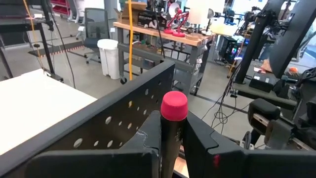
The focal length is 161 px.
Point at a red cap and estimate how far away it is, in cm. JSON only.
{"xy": [174, 104], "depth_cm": 8.6}
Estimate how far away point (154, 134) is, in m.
0.07
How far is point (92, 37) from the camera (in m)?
3.21
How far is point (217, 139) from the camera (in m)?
0.07
